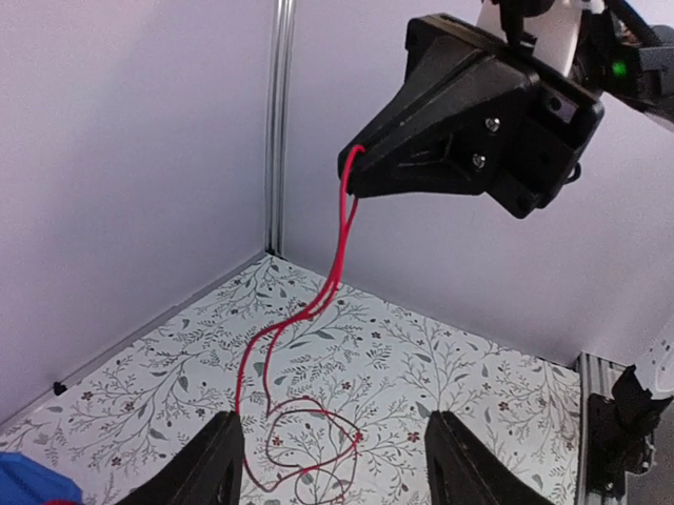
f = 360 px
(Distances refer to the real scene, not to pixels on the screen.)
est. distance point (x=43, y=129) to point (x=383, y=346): 601 mm
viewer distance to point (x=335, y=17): 580 mm
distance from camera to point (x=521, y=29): 112 mm
